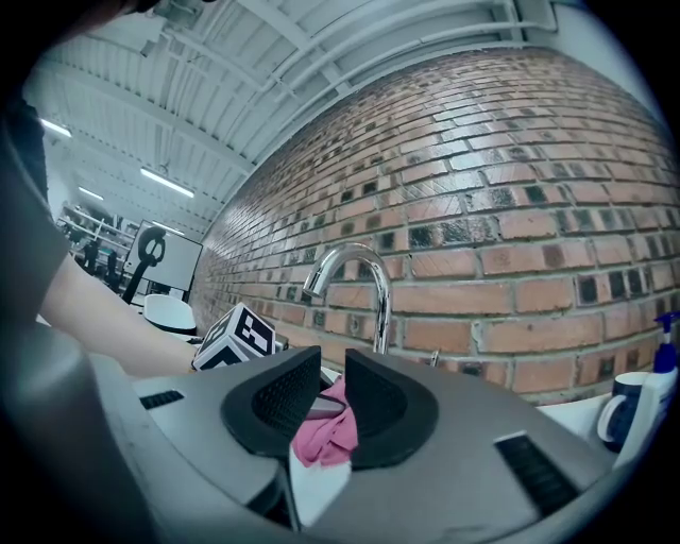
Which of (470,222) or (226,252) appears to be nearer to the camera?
(470,222)

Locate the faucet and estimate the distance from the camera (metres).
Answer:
(384, 302), 0.224 metres

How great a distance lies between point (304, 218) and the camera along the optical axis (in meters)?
0.58

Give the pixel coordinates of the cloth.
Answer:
(324, 431)

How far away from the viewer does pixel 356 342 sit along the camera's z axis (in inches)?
12.37

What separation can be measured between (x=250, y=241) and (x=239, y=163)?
1.97m

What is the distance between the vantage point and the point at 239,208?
4.731 feet

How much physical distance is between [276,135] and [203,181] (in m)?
1.92

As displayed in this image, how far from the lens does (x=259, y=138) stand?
166.8 centimetres

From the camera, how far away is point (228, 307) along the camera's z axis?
815 mm

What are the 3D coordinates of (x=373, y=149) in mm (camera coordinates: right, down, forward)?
(129, -410, 465)

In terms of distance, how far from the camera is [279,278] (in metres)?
0.56

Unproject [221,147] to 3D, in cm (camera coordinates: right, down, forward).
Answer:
(-161.2, -172.9, 164.5)

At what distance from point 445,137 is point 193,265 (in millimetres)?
3502

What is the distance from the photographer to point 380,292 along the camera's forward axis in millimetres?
226

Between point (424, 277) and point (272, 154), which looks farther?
point (272, 154)

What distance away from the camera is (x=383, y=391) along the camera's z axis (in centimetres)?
6.7

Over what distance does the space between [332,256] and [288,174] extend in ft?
3.04

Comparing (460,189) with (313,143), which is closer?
(460,189)
